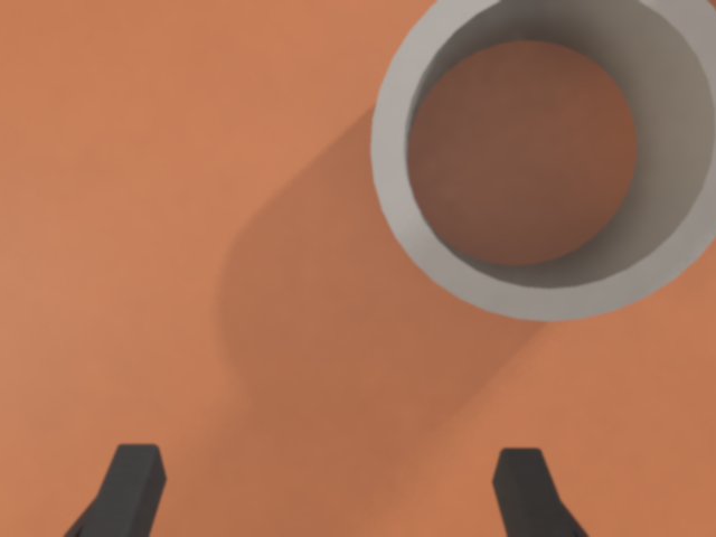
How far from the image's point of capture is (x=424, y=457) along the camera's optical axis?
204mm

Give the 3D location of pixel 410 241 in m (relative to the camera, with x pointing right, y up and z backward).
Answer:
(0.014, 0.007, -0.145)

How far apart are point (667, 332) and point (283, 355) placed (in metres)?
0.137

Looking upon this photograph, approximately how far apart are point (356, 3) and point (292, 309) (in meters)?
0.112

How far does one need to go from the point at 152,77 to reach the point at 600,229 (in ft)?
0.559

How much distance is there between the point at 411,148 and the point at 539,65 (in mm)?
50

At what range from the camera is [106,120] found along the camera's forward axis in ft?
0.655

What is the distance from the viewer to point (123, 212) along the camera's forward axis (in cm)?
20.4

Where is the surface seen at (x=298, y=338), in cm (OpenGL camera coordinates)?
(-2.3, -2.7, -20.3)

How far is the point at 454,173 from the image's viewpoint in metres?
0.188

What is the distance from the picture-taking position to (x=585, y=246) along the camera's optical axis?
182 millimetres

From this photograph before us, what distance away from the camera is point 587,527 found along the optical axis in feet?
0.657

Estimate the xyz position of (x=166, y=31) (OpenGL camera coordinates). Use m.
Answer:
(-0.071, 0.087, -0.193)

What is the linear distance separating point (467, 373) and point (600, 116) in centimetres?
10.0

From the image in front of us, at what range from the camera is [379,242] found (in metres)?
0.194

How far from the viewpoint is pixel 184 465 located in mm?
216

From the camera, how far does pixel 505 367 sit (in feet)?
0.642
